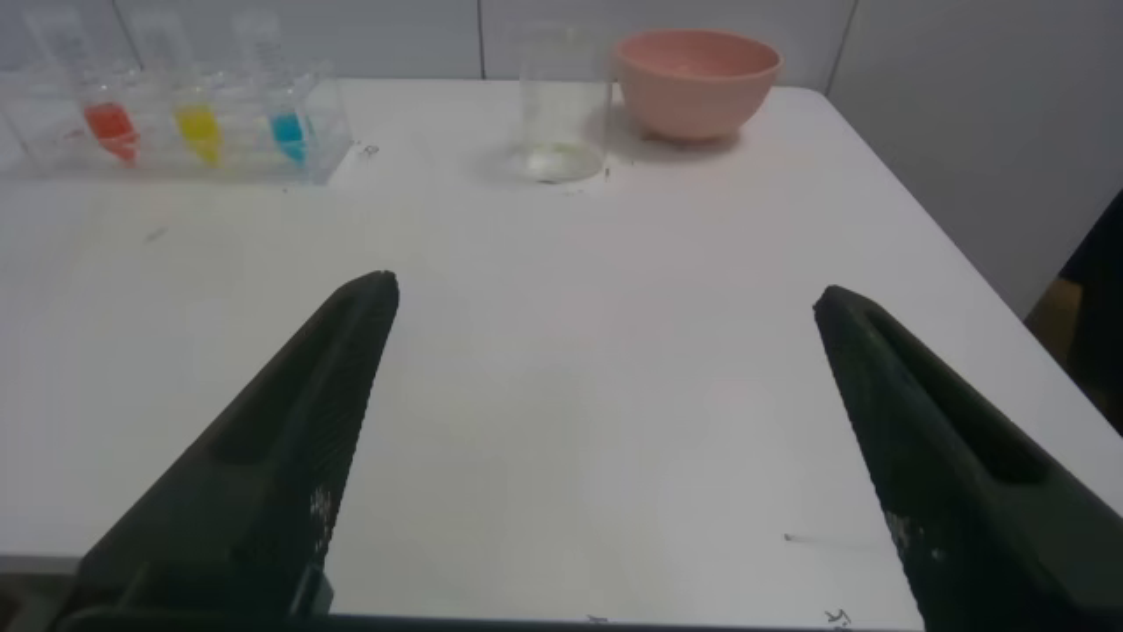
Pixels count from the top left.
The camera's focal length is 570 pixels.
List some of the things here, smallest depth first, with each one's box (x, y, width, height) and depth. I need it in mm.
test tube: [25, 5, 112, 162], 406 mm
clear glass beaker: [519, 25, 92, 158], 428 mm
test tube: [233, 9, 76, 156], 444 mm
pink bowl: [616, 30, 167, 112], 461 mm
clear test tube rack: [0, 63, 353, 121], 469 mm
test tube: [132, 9, 91, 158], 629 mm

